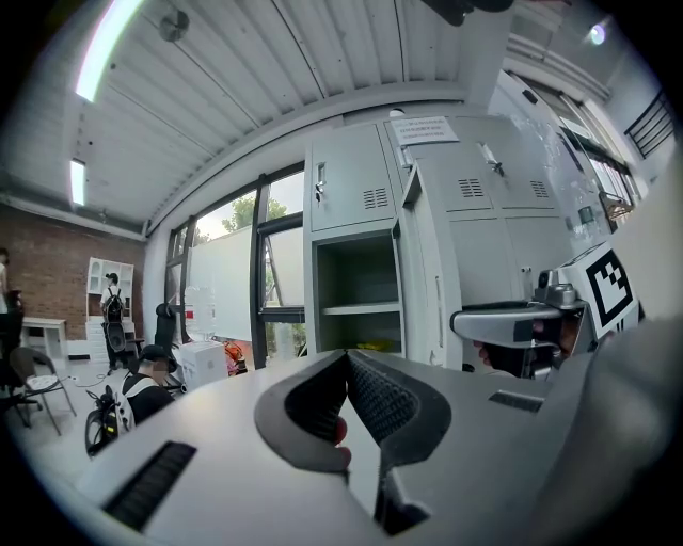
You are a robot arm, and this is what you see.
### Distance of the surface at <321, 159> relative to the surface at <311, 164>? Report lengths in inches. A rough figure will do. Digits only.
2

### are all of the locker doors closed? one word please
no

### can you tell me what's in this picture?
a fisheye view from a gripper shows grey metal lockers with one compartment open, large windows, and a few people in the room behind.

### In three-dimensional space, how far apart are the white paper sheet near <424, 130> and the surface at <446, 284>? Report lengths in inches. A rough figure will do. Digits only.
23

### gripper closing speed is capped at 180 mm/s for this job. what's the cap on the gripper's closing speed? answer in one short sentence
the closing speed is capped at 180 mm/s.

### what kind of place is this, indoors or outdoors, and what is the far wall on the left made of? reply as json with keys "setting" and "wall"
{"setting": "indoors", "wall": "brick"}

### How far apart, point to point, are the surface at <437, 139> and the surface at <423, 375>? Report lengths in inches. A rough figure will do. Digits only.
26

